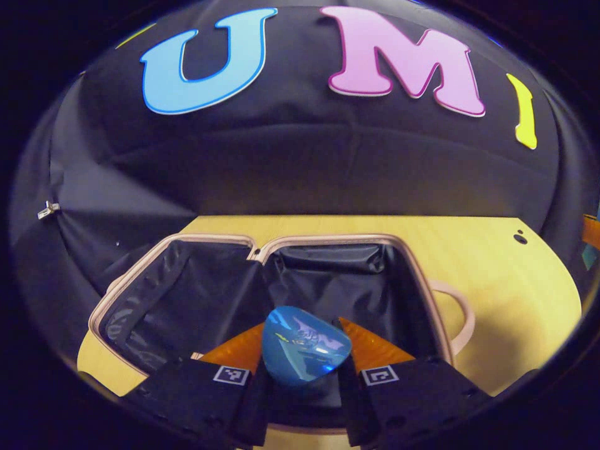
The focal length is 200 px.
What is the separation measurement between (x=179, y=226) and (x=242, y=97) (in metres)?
0.47

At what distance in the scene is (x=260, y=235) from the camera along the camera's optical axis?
471 mm

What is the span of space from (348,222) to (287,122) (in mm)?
300

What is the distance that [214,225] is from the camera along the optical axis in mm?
528

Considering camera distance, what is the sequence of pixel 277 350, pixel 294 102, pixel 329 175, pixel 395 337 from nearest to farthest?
pixel 277 350 → pixel 395 337 → pixel 294 102 → pixel 329 175

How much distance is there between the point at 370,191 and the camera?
43.2cm

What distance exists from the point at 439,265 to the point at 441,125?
1.095 feet

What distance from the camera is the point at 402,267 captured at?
0.27 metres

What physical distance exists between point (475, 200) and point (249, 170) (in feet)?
1.93

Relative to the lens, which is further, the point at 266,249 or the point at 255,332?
the point at 266,249

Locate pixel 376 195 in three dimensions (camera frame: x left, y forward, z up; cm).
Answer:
(-17.8, 43.8, 7.9)

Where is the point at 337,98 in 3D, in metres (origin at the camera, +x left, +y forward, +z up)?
(-0.063, 0.283, 0.255)

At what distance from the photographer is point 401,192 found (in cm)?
42.2

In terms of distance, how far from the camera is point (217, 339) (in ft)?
0.52

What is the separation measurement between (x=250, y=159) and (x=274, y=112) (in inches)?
4.86

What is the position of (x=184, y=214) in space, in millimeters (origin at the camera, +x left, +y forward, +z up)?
(359, 549, 40)

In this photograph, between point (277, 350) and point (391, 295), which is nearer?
point (277, 350)

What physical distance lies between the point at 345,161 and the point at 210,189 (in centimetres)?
33.4

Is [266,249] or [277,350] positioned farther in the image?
[266,249]

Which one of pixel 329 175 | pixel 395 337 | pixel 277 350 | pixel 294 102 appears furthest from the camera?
pixel 329 175

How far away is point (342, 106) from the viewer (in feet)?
0.97

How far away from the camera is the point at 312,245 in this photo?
1.092 feet

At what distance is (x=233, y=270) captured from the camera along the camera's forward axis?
10.98 inches
